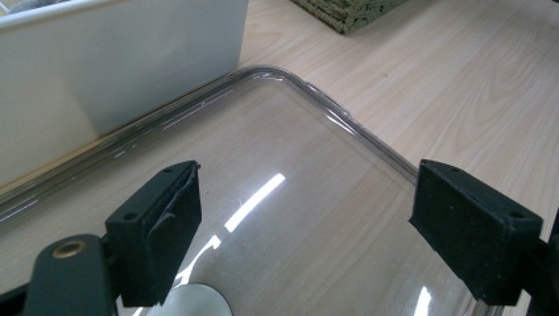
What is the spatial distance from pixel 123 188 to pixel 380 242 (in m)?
0.137

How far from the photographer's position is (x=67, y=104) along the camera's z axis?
12.6 cm

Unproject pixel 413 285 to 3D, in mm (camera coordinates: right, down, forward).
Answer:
(67, 64, 144)

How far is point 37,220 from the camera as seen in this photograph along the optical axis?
5.11 inches

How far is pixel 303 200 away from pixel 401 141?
8.9 cm

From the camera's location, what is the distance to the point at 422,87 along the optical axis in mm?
236

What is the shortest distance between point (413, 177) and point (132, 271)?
0.167 meters

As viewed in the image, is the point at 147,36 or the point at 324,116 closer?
the point at 147,36

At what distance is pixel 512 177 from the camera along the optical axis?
199mm

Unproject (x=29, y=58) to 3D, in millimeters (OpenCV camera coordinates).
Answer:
(-90, -36, 102)

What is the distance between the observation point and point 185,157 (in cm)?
16.1

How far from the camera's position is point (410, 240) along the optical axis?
15.7 cm

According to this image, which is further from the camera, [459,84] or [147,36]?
[459,84]

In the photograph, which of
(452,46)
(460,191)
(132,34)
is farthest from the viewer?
(452,46)

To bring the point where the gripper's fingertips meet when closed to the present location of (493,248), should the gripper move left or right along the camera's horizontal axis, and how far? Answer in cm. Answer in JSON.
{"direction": "right", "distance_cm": 3.9}

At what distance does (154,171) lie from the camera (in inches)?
6.00

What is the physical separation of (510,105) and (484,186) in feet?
0.749

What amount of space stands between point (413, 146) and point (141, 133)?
175mm

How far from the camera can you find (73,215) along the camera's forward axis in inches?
5.26

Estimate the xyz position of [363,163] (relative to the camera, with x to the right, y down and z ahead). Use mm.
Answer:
(53, 4, 181)

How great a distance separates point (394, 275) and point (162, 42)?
16.4 centimetres

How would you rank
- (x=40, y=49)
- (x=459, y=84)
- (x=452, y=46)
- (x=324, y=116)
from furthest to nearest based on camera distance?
(x=452, y=46), (x=459, y=84), (x=324, y=116), (x=40, y=49)

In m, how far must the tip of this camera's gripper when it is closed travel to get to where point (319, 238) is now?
0.051

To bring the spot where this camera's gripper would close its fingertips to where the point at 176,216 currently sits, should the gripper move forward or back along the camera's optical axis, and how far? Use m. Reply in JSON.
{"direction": "back", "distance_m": 0.037}

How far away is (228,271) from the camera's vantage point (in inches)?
5.23

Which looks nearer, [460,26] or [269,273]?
[269,273]

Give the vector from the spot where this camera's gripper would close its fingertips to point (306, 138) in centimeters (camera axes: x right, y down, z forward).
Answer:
(0.7, -2.0, 7.0)
